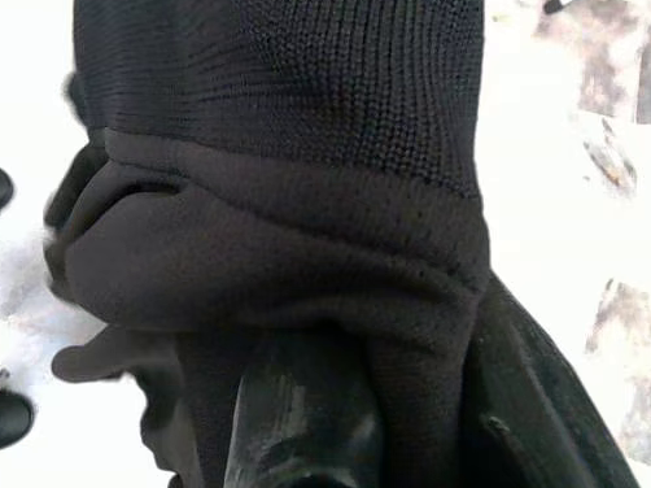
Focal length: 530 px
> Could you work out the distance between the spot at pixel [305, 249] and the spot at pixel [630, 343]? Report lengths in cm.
110 centimeters
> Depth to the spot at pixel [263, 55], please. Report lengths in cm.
7 centimeters
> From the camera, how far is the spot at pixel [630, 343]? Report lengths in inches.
39 inches
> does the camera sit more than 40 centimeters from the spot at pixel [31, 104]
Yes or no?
Yes
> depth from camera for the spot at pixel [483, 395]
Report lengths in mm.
61 millimeters
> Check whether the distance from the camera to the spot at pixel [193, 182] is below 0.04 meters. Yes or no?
No
